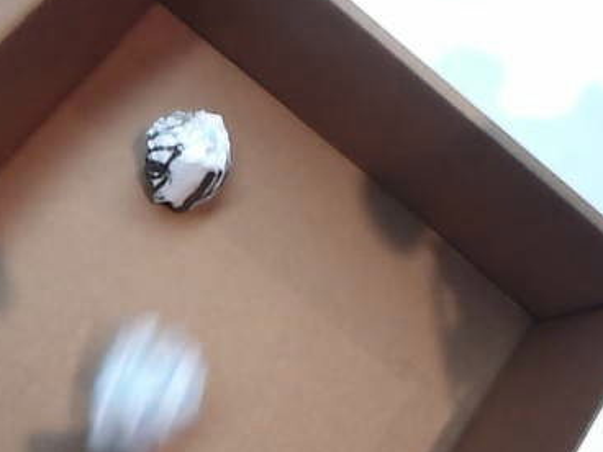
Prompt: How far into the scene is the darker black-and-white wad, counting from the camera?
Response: Somewhere near 23.2cm.

